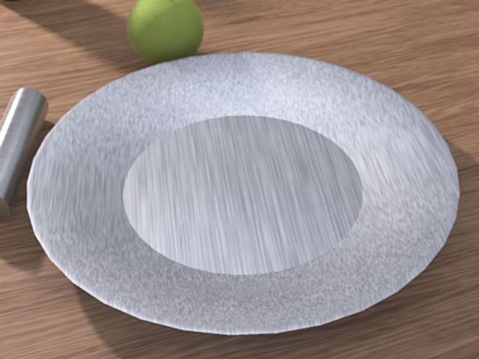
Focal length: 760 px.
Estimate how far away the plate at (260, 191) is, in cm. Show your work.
Physical size ≈ 25.9 cm
Opposite edges: (28, 201), (458, 184)
Size in pixels = √((458 - 28)² + (201 - 184)²) = 430 px
Distance from the camera = focal length × physical size / size in pixels = 760 × 25.9 / 430 = 45.8 cm
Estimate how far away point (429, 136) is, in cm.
49.6
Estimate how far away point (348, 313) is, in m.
0.384
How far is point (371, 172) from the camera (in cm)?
49.3
